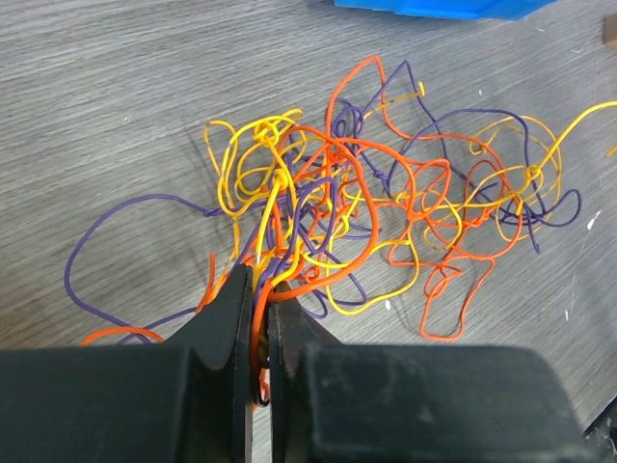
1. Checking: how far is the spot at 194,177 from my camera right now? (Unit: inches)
8.2 in from the camera.
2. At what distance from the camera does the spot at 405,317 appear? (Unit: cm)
About 27.4 cm.
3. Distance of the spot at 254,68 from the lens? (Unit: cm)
Maybe 22.7 cm.
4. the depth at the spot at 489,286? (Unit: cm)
Looks like 31.4 cm.
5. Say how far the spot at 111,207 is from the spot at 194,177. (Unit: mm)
About 43 mm.
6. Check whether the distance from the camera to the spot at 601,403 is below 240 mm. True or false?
false
